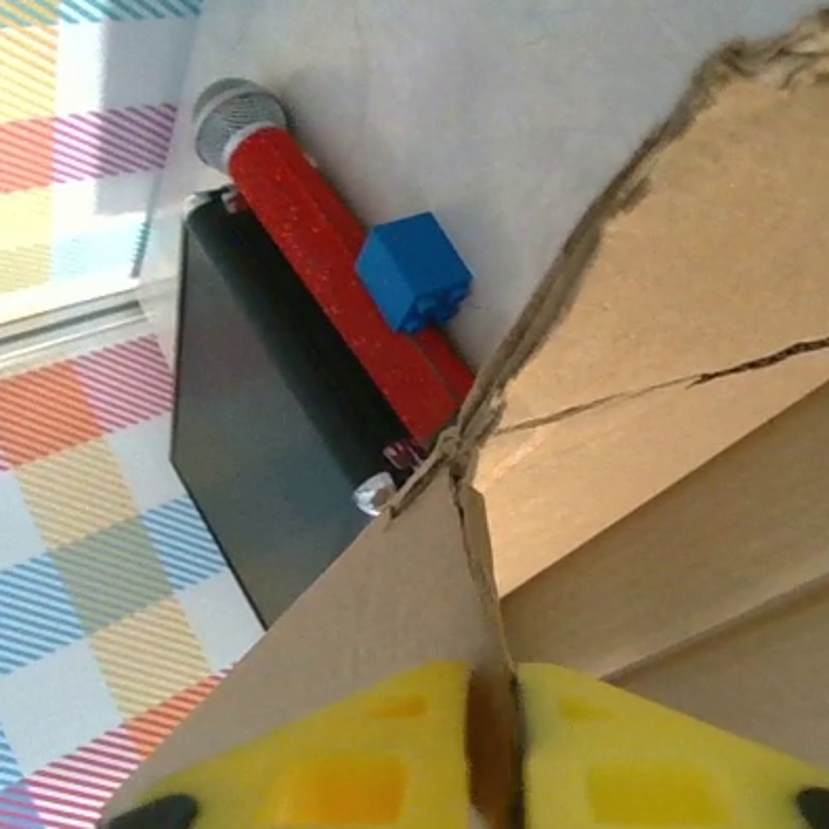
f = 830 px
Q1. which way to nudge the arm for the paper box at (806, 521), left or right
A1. right

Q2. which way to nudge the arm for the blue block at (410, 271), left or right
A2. left

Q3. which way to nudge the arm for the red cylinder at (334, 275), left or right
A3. left

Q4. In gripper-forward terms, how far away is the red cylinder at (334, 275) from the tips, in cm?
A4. approximately 31.0 cm

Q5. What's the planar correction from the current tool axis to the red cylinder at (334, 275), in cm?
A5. left: 7.3 cm and down: 5.0 cm

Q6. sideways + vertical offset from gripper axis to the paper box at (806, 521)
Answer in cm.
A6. right: 9.5 cm and down: 7.0 cm

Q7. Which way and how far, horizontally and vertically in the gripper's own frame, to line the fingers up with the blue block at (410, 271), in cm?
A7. left: 3.4 cm and down: 3.7 cm

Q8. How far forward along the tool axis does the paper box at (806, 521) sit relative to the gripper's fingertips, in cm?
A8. approximately 13.7 cm

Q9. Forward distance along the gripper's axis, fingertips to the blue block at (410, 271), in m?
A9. approximately 0.275 m

